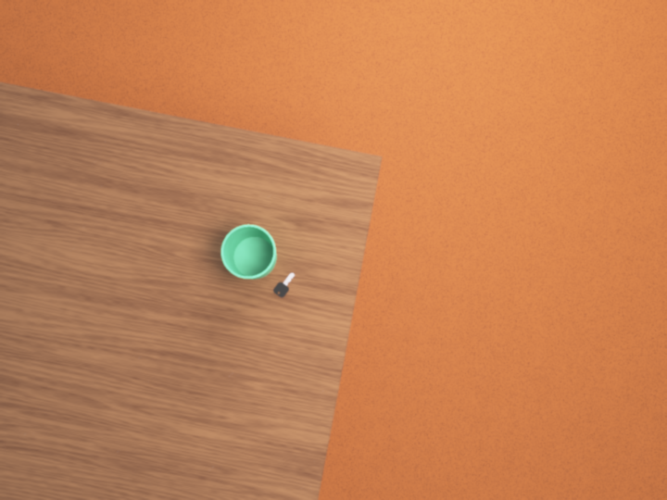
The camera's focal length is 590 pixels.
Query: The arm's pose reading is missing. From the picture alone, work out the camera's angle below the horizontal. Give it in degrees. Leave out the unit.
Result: 83
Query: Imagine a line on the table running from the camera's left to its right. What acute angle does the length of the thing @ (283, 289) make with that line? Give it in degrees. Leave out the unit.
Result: 53
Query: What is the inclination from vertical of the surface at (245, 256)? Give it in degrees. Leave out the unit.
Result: 90
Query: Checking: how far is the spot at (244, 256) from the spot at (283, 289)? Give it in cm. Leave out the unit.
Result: 9.4
